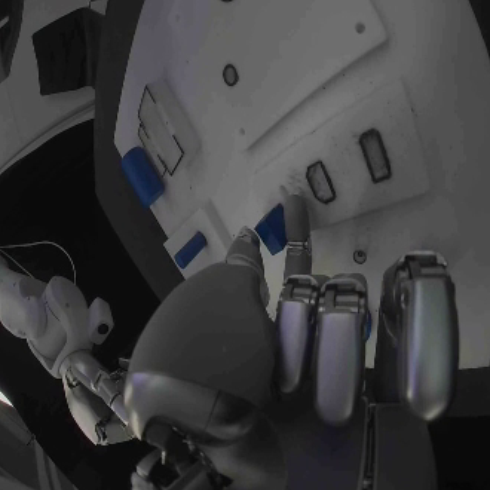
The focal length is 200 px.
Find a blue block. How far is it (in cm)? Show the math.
Pixel: (138, 167)
Endpoints: (129, 152), (155, 200)
Span in the image = sqrt((155 - 129)^2 + (200 - 152)^2) = 55 px
True span ≈ 6.0 cm
Distance from the camera = focal length * true span / span in the image = 200 * 6.0 / 55 = 21.8 cm
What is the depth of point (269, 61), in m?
0.095
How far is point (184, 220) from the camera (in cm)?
24.3
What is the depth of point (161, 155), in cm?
18.1
